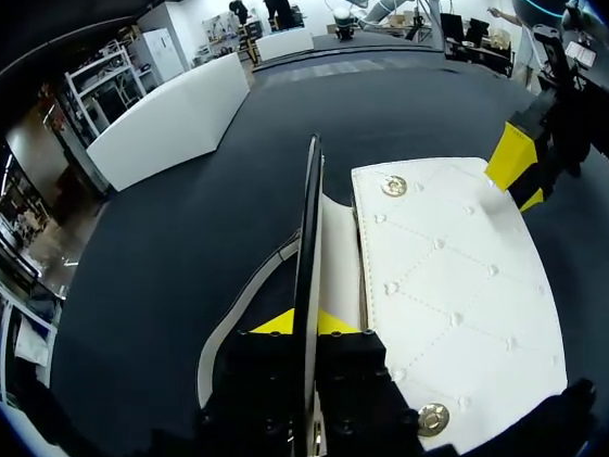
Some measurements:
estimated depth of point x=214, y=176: 33.7 cm
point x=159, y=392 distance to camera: 14.4 cm
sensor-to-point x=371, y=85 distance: 47.3 cm
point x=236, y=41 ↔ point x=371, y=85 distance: 498.3 cm
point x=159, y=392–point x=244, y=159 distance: 33.9 cm
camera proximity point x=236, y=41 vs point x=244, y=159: point x=244, y=159
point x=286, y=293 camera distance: 19.1 cm
